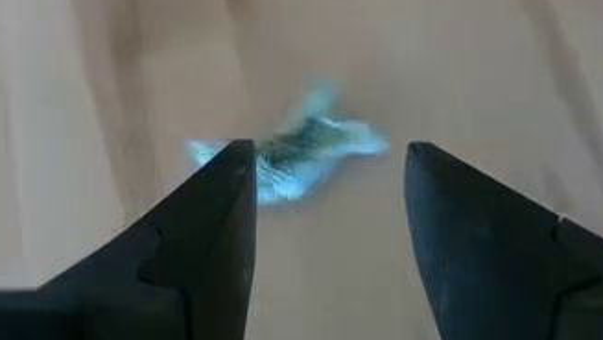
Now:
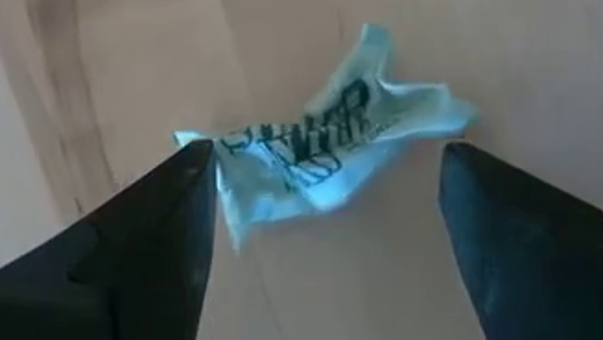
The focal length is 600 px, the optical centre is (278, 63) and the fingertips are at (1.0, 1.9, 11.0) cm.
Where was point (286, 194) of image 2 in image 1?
[264, 188]
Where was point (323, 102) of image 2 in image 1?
[287, 127]
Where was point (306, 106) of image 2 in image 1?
[276, 129]
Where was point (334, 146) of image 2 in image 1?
[293, 158]
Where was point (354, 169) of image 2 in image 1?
[308, 173]
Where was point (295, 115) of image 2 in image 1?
[270, 135]
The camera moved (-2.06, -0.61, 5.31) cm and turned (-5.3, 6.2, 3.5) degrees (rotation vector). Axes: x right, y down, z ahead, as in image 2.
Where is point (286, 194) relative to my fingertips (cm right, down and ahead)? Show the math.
Match in image 1: (264, 188)
Lens distortion: small
Corrected for the turn = (264, 188) rotated by (5.3, -6.2, -3.5) degrees = (205, 134)
Parallax in x = 205 - 286 = -81 px
Pixels from centre = 205 - 278 = -73 px
Depth = (focal length * move right - pixels from centre * move ahead) / parallax = (600 * (-2.06) - (-73) * 5.31) / (-81) = (-1236 - (-387.63)) / (-81) = -848.37 / (-81) = 10.5 cm
Right of the camera = (x - centre x) * depth / focal length = (286 - 278) * 10.5 / 600 = 0.1 cm
Down from the camera = (y - centre y) * depth / focal length = (194 - 63) * 10.5 / 600 = 2.3 cm
Offset = (right, down, depth) - fingertips = (0.1, 2.3, 10.5) - (1.0, 1.9, 11.0) = (-0.9, 0.4, -0.5) cm
Is that point where the fingertips would close? yes
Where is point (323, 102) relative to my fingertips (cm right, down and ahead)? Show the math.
Match in image 1: (287, 127)
Lens distortion: small
Corrected for the turn = (287, 127) rotated by (5.3, -6.2, -3.5) degrees = (224, 73)
Parallax in x = 224 - 323 = -99 px
Pixels from centre = 224 - 278 = -54 px
Depth = (focal length * move right - pixels from centre * move ahead) / parallax = (600 * (-2.06) - (-54) * 5.31) / (-99) = (-1236 - (-286.74)) / (-99) = -949.26 / (-99) = 9.6 cm
Right of the camera = (x - centre x) * depth / focal length = (323 - 278) * 9.6 / 600 = 0.7 cm
Down from the camera = (y - centre y) * depth / focal length = (102 - 63) * 9.6 / 600 = 0.6 cm
Offset = (right, down, depth) - fingertips = (0.7, 0.6, 9.6) - (1.0, 1.9, 11.0) = (-0.3, -1.3, -1.4) cm
Is that point where the fingertips would close? maybe
